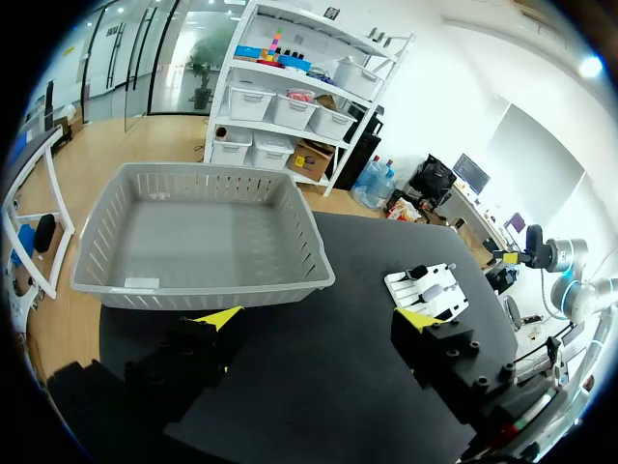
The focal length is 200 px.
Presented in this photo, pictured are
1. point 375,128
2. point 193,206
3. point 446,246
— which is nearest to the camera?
point 193,206

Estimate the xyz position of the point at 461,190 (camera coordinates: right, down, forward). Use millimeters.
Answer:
(1807, -570, 2077)

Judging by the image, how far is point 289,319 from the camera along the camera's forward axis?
27.0 cm

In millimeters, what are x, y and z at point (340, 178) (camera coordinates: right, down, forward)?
(230, -606, 2081)

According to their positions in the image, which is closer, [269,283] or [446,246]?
[269,283]

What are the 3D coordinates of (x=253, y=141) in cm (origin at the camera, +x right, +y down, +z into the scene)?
(-52.4, -75.9, 145.6)

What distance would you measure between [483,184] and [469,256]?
223.2 cm

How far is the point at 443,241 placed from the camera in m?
0.670

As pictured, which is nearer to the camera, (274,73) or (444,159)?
(274,73)

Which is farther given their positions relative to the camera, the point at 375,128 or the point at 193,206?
the point at 375,128

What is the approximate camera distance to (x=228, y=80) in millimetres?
1133

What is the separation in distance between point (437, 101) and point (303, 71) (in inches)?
74.24

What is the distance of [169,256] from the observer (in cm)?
25.1

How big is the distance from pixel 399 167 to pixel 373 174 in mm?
775

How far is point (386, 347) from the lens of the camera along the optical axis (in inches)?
11.52

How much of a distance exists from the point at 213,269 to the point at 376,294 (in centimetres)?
29.0

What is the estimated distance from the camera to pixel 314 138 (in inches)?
57.31

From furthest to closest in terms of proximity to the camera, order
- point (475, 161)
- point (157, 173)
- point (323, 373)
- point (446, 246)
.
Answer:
point (475, 161) → point (446, 246) → point (157, 173) → point (323, 373)

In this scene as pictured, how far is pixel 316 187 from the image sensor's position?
205.2 cm

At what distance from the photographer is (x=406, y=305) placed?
36.4cm

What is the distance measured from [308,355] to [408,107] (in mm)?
2551

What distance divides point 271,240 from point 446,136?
3.097m

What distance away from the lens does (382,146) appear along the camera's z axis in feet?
7.331
